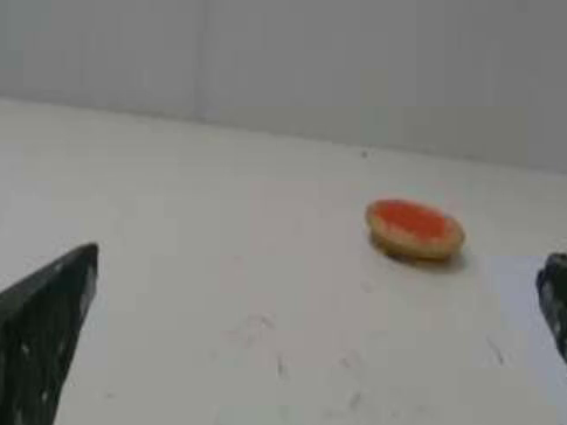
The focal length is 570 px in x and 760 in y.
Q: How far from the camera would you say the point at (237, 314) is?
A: 11.2 in
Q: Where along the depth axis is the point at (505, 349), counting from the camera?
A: 11.4 in
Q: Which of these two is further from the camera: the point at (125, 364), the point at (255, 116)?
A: the point at (255, 116)
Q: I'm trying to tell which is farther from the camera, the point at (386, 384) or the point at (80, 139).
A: the point at (80, 139)
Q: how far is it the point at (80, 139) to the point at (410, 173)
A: 11.2 in
